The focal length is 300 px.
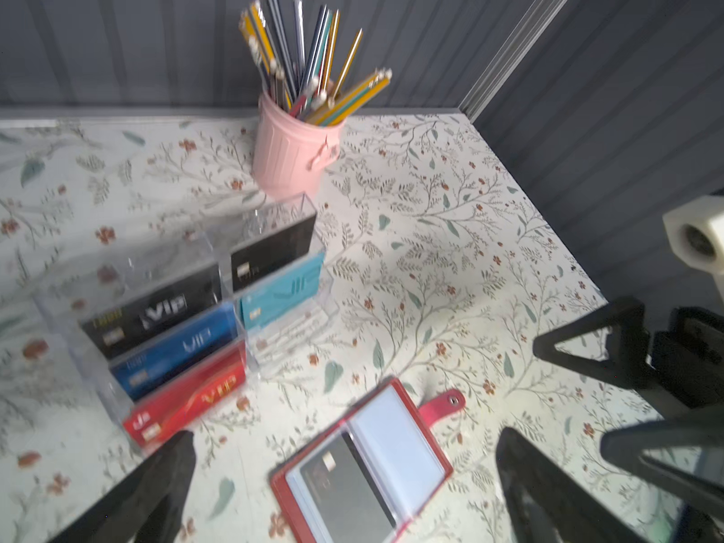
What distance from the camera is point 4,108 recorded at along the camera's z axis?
307 mm

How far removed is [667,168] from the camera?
0.54m

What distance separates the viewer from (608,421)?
1.498 feet

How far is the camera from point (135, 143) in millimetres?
340

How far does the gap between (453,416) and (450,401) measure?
0.139 feet

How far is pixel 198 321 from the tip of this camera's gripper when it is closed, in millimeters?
169

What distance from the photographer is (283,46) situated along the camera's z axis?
0.31m

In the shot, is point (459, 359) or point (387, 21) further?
point (387, 21)

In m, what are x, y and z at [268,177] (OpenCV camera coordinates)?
(-0.115, -0.107, 0.364)

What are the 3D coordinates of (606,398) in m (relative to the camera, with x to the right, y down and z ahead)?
(0.360, 0.177, 0.476)

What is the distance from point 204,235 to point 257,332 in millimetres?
118

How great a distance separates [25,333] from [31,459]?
0.09m

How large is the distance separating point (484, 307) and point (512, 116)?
1.550 feet

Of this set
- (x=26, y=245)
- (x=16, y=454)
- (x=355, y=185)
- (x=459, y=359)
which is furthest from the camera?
(x=355, y=185)

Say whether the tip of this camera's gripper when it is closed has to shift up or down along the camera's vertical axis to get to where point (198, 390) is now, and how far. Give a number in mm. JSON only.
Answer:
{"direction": "down", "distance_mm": 35}

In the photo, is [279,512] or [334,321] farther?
[334,321]

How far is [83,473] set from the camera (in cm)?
20.6

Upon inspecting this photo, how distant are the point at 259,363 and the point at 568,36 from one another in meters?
0.76

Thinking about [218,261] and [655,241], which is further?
[655,241]

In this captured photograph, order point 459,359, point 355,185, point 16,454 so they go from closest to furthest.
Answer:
point 16,454
point 459,359
point 355,185

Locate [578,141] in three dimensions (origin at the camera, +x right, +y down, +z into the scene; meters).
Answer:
(0.420, -0.237, 0.623)

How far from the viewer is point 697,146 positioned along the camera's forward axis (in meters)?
0.51

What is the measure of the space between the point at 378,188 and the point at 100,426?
41.5 cm

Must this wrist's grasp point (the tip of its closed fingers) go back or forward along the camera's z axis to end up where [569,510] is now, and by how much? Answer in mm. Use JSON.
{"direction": "back", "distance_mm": 26}

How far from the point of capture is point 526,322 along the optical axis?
48.0 centimetres

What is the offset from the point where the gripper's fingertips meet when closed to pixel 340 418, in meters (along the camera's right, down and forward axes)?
(-0.015, 0.085, 0.207)

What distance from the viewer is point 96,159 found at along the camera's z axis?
1.021 feet
